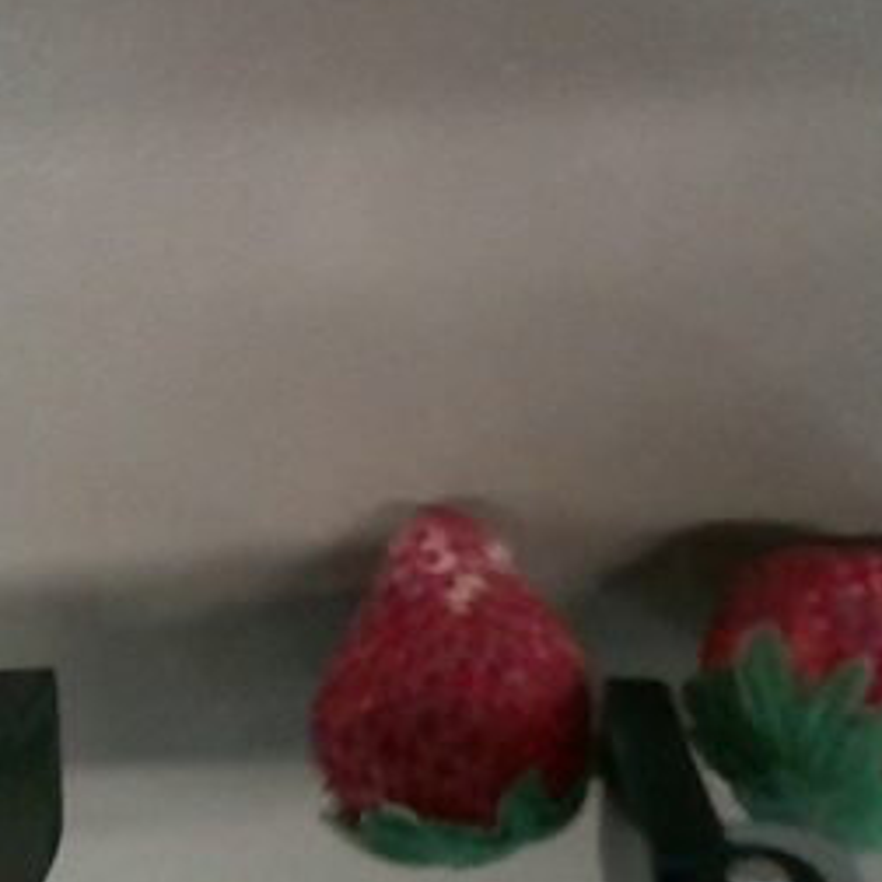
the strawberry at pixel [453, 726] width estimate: 0.029 m
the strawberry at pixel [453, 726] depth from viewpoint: 0.141 m
